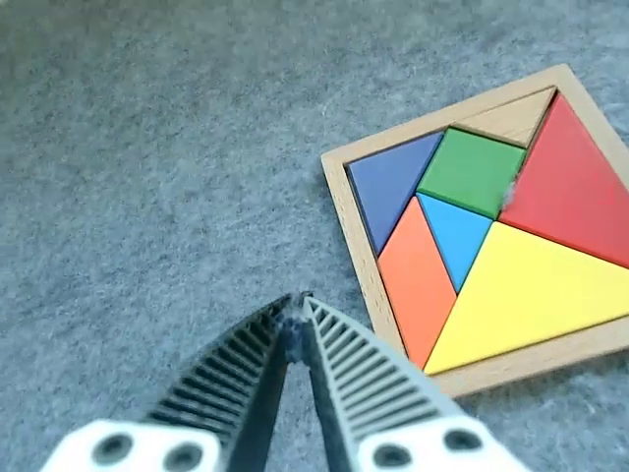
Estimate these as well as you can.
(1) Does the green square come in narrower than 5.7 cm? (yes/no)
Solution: Yes
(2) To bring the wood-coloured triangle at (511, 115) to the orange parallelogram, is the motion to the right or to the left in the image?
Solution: left
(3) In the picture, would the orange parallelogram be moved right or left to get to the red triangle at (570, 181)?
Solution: right
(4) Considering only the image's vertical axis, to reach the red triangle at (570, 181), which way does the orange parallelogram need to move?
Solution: up
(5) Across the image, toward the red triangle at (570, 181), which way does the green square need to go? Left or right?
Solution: right
